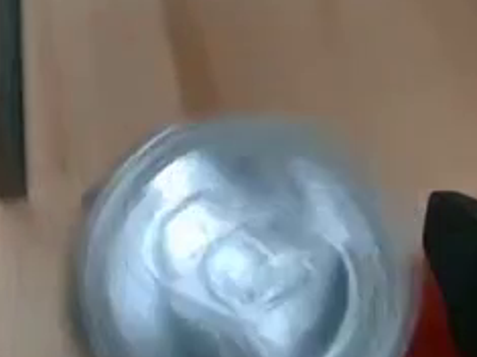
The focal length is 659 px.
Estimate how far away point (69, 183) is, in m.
0.24
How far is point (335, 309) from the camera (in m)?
0.11
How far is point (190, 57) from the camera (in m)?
0.27
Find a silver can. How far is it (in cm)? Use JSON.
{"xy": [240, 266], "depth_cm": 11.1}
